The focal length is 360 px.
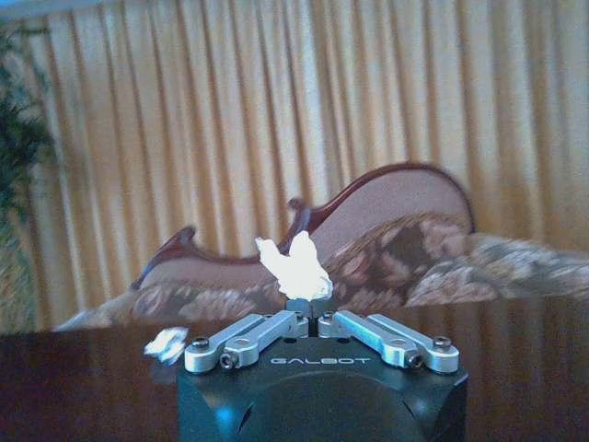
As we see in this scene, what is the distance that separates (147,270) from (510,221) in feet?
6.85

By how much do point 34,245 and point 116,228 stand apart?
2.035ft

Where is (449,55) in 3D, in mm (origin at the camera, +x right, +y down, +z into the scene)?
(937, -990, 2109)

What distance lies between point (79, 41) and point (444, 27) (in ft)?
7.54

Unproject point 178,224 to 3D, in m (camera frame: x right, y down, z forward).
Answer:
(-0.743, 0.005, 2.378)

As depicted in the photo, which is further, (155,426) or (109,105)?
(109,105)

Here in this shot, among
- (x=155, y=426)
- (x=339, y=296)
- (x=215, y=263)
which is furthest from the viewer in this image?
(x=215, y=263)

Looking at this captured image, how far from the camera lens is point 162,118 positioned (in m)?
2.33

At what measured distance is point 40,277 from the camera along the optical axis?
2516mm

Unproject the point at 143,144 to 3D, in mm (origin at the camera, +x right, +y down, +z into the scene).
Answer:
(-968, -521, 2357)

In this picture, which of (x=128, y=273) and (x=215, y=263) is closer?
(x=215, y=263)

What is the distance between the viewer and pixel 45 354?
0.52 m

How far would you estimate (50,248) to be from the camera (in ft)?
8.17

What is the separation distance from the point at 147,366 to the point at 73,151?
2.44 meters

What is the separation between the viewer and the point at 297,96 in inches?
85.91

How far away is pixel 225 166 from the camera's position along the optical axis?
2.30 metres

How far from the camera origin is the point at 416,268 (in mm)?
1382

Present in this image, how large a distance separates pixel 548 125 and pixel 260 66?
5.721 ft

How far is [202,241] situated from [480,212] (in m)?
1.73

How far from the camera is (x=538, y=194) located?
2.07 m

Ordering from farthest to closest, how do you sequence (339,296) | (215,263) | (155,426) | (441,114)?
(441,114) → (215,263) → (339,296) → (155,426)

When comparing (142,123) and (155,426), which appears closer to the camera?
(155,426)

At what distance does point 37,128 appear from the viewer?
1.88 metres
